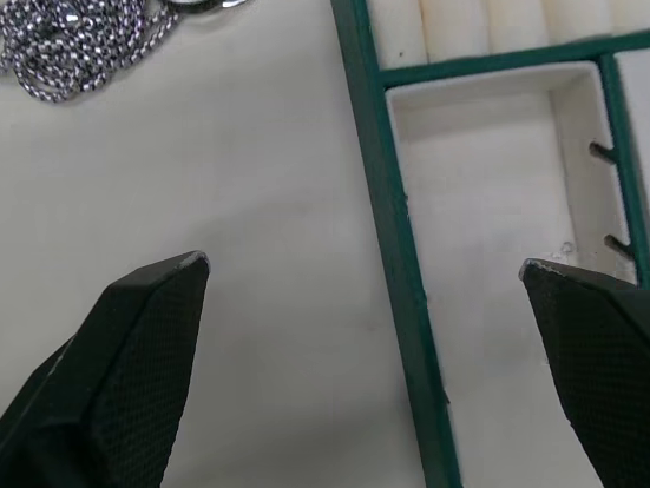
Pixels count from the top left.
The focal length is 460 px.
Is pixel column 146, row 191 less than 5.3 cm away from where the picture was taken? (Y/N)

N

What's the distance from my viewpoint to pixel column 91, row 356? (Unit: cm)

6.2 cm

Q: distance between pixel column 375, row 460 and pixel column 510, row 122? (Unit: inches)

3.8 in

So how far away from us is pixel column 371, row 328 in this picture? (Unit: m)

0.121 m

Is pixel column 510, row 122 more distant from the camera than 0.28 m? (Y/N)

N

